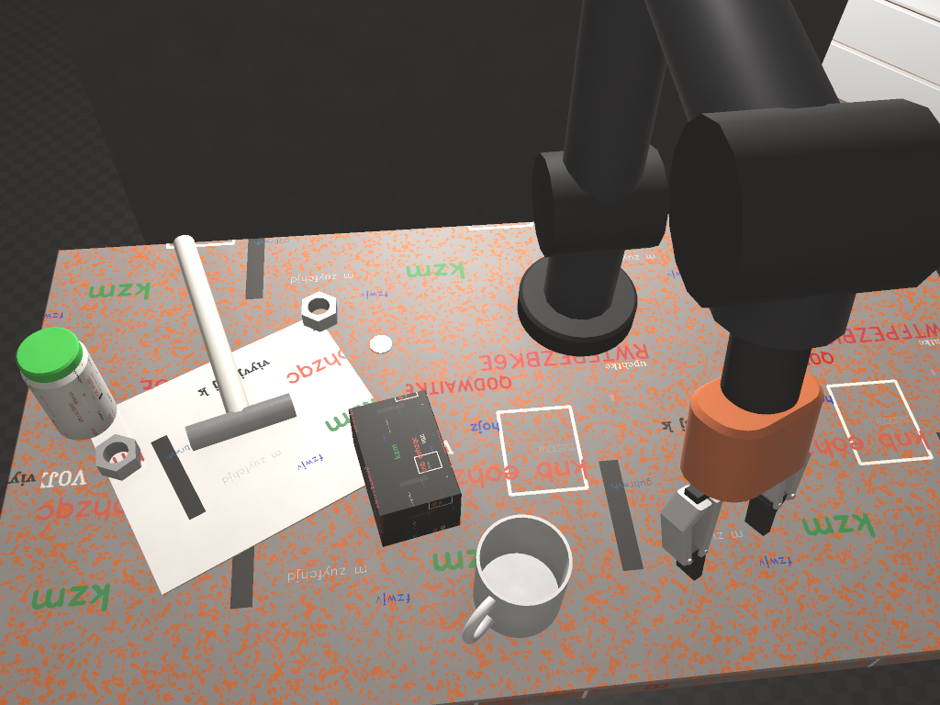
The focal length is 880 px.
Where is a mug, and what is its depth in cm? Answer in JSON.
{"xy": [520, 575], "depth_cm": 84.3}
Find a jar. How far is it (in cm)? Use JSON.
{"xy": [66, 383], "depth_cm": 83.7}
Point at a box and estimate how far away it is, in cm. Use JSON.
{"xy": [405, 467], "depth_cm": 83.2}
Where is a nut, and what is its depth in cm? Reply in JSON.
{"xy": [316, 304], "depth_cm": 102.0}
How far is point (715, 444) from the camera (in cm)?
54.6
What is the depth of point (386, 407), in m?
0.871
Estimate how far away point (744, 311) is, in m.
0.493
